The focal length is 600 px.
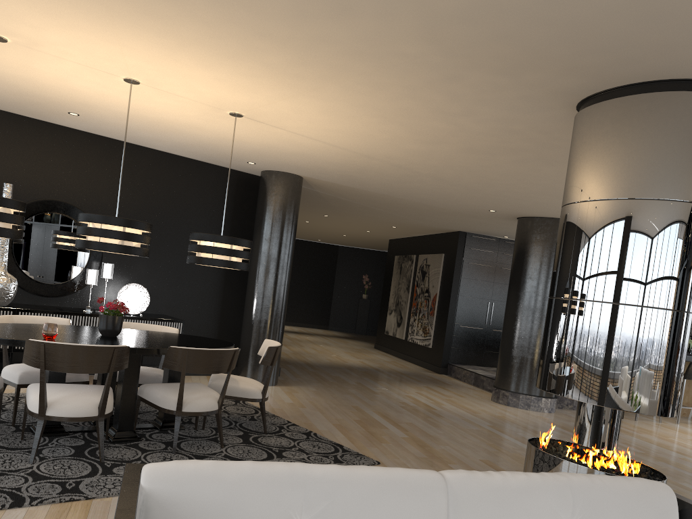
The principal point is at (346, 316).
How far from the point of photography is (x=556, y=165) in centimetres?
544

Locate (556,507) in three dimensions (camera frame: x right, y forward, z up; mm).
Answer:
(730, 2070, -663)

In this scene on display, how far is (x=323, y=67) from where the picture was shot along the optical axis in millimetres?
3756

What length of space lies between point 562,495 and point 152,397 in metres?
3.28

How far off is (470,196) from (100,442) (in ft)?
17.7

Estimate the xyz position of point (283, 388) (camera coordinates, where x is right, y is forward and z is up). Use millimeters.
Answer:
(-802, 7652, -927)

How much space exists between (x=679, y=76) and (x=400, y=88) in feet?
5.37

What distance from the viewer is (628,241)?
3.36m

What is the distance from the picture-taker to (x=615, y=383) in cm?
336

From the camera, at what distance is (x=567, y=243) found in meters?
3.70

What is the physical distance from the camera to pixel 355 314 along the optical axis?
19.2 metres

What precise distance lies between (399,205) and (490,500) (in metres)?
7.41

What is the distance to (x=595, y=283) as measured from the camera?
11.4 feet

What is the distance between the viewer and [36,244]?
6.44m

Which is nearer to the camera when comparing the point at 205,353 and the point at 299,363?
the point at 205,353

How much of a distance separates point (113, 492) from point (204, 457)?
94cm

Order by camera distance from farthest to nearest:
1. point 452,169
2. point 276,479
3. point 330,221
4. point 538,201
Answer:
1. point 330,221
2. point 538,201
3. point 452,169
4. point 276,479

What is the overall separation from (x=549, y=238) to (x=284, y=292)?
149 inches

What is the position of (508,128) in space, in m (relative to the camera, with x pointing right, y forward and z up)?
(1.23, 4.52, 1.43)

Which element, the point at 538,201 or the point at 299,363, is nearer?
the point at 538,201

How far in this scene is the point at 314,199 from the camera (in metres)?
9.62

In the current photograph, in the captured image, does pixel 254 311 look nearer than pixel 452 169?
No

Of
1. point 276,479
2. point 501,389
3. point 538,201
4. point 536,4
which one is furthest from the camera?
point 501,389
